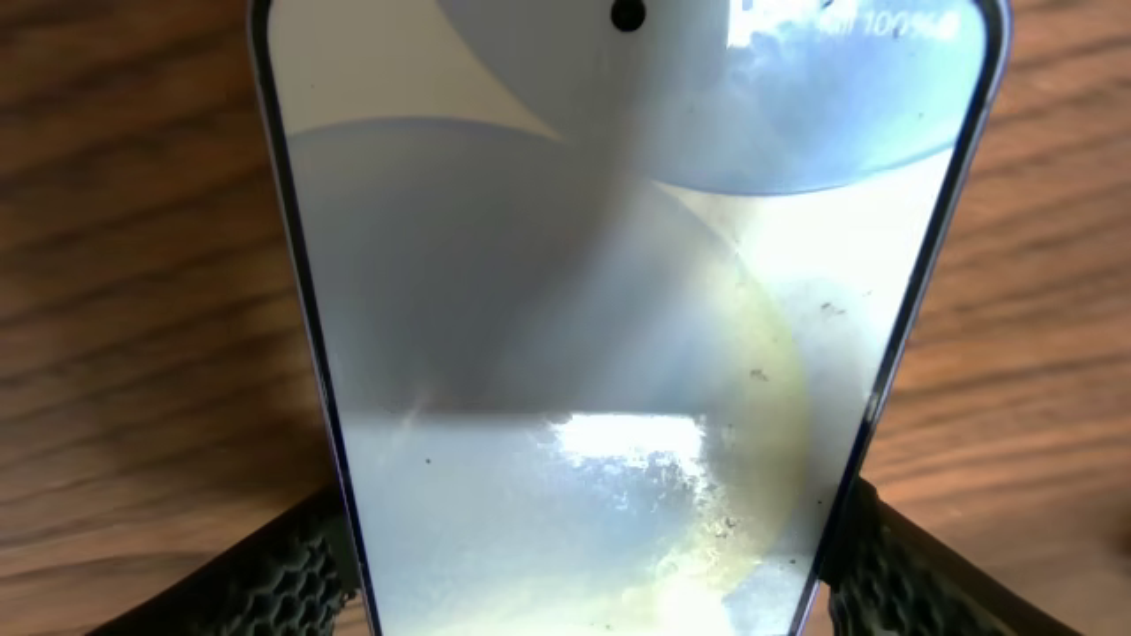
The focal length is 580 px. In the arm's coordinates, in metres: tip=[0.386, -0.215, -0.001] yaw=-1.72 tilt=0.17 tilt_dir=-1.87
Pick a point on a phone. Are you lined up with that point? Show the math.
Phone: pixel (619, 191)
Going straight down, the gripper lands at: (561, 522)
Offset right in the picture ≈ 0.005 m
Offset up in the picture ≈ 0.057 m
Picture right, in the arm's axes = (cos(yaw), sin(yaw)) = (cos(-1.72), sin(-1.72)) = (-0.149, -0.989)
Picture up, in the arm's axes = (-sin(yaw), cos(yaw)) = (0.989, -0.149)
Move = offset right · picture right + offset up · picture up = 0.005 · (-0.149, -0.989) + 0.057 · (0.989, -0.149) = (0.056, -0.013) m
Goal = tip + move = (0.386, -0.215) + (0.056, -0.013) = (0.442, -0.228) m
Length of the move = √(0.056² + (-0.013)²) = 0.057 m
Lined up (within 0.02 m)? 0.057 ≥ 0.02, so no
